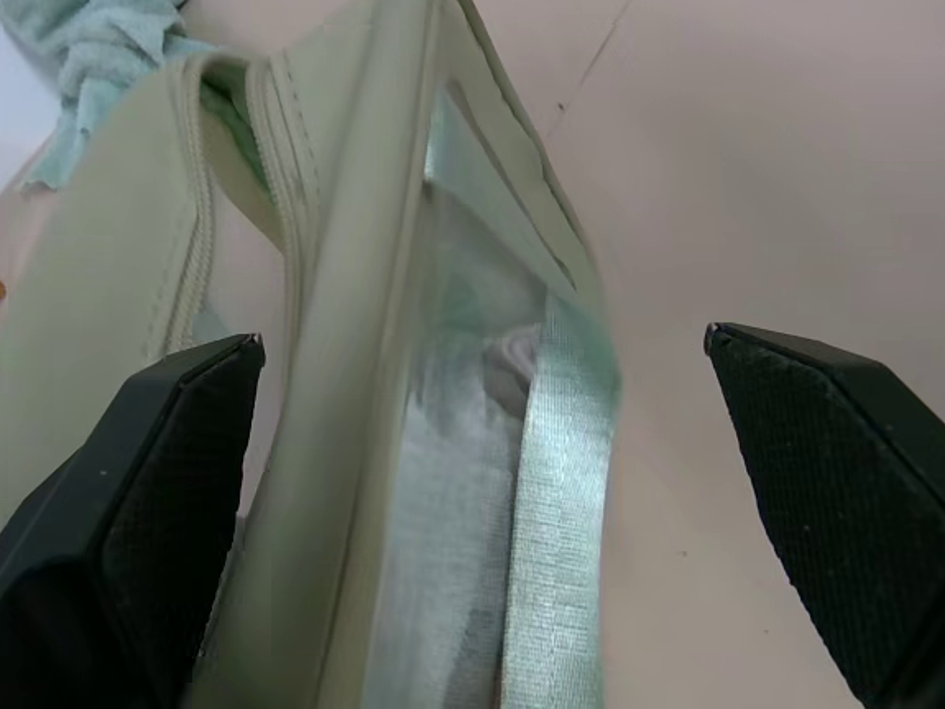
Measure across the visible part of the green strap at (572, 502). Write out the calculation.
Real size ≈ 2.6 cm
Edge pixels: (515, 499), (604, 504)
Size in the image = √((604 - 515)² + (504 - 499)²) = 89 px
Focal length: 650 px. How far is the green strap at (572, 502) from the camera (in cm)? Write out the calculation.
Distance = focal length × real size / size in the image = 650 × 2.6 / 89 = 19.0 cm
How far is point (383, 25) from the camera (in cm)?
13.3
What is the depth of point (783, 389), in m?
0.082
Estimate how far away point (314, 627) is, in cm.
7.9
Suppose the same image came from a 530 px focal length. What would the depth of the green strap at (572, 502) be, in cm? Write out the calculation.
Distance = focal length × real size / size in the image = 530 × 2.6 / 89 = 15.5 cm
